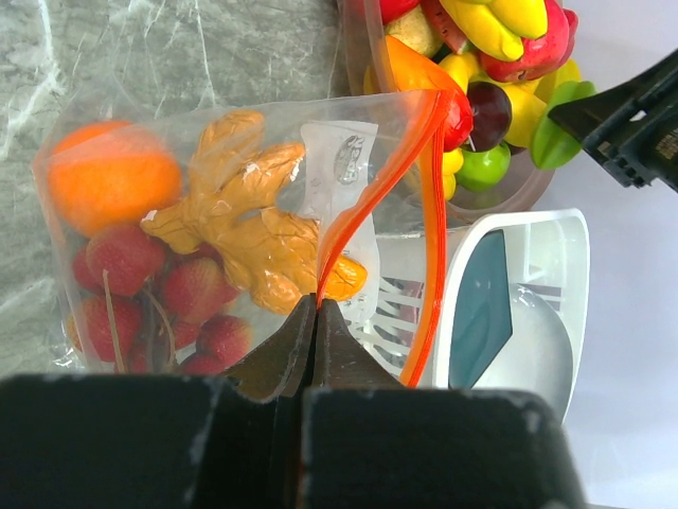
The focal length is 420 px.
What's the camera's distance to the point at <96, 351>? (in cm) Estimated at 24.5 cm.
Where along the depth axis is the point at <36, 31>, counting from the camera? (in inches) Its depth is about 10.2 in.
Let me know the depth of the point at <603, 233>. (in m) The camera is 0.643 m from the point at <603, 233>.
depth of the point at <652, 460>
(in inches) It's about 25.0 in away.
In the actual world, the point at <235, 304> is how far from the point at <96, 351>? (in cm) It's about 9.0 cm.
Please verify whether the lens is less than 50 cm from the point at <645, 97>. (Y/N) Y.
